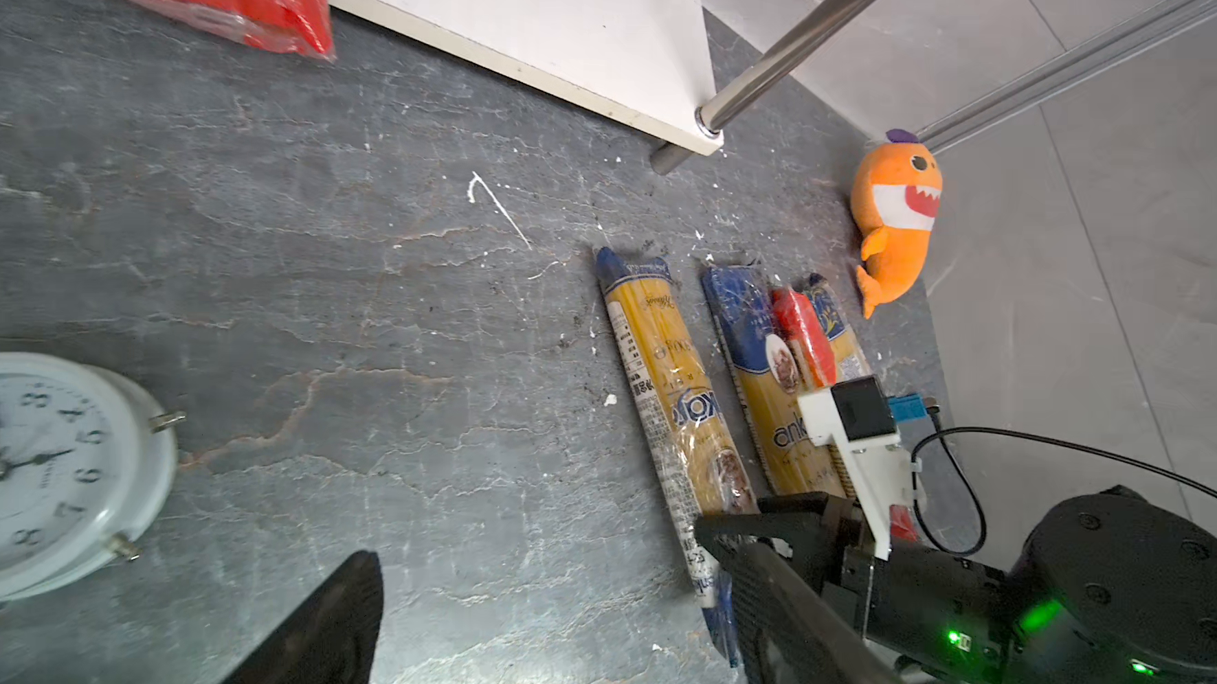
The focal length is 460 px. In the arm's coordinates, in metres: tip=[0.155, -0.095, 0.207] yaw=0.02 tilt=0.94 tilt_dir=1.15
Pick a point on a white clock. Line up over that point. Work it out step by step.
White clock: at (36, 440)
Where the gripper would land: (373, 533)
Error right in the picture ~ -0.131 m
Error up in the picture ~ 0.036 m
Picture right, in the arm's axes = (cos(yaw), sin(yaw)) = (cos(0.02), sin(0.02)) = (1.000, 0.020)
Picture up, in the arm's axes = (-sin(yaw), cos(yaw)) = (-0.020, 1.000)
Move = error right * picture right + error up * picture up = -0.131 * (1.000, 0.020) + 0.036 * (-0.020, 1.000) = (-0.132, 0.033) m
Goal = tip + move = (0.155, -0.095) + (-0.132, 0.033) = (0.023, -0.062) m
Length of the move = sqrt((-0.132)**2 + 0.033**2) = 0.136 m
Lined up before moving (within 0.02 m)? 0.136 >= 0.02, so no
